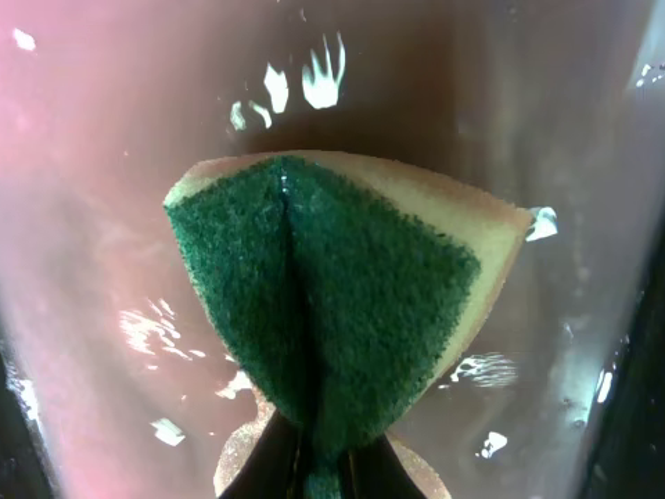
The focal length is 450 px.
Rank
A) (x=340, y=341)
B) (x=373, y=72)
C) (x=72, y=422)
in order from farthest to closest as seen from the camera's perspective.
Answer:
1. (x=72, y=422)
2. (x=373, y=72)
3. (x=340, y=341)

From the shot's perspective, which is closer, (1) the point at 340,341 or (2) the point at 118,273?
(1) the point at 340,341

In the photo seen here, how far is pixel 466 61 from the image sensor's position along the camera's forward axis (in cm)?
9.0

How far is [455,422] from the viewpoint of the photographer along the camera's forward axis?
129 millimetres

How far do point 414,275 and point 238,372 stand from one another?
0.079m

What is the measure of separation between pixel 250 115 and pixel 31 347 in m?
0.097

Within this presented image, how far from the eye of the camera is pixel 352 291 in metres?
0.069

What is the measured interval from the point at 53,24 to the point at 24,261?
0.200ft

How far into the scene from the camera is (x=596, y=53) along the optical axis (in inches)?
3.44

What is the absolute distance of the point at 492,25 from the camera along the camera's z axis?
0.087 metres

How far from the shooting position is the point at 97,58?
0.094 metres

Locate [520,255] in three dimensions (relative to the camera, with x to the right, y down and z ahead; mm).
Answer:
(44, 1, 106)

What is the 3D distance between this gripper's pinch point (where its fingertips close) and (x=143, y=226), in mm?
62

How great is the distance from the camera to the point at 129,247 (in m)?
0.113

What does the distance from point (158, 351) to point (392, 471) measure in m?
0.087

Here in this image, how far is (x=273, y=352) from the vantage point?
74 millimetres

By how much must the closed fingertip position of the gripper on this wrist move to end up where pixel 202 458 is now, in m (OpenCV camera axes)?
(-0.039, 0.033, 0.048)

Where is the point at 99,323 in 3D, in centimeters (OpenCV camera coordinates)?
(-6.5, 2.1, 12.4)

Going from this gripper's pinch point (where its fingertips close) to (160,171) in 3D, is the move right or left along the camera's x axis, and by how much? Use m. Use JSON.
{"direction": "left", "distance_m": 0.038}

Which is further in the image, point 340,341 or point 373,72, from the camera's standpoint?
point 373,72

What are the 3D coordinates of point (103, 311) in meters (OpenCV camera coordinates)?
(-0.063, 0.017, 0.122)

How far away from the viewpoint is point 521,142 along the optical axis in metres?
0.096

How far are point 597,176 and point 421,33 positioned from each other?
4.8 centimetres

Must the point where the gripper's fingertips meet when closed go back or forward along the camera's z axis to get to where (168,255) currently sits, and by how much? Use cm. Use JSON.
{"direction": "forward", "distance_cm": 1.8}

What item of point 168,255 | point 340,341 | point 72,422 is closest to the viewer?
point 340,341

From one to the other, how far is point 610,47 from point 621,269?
4.9cm
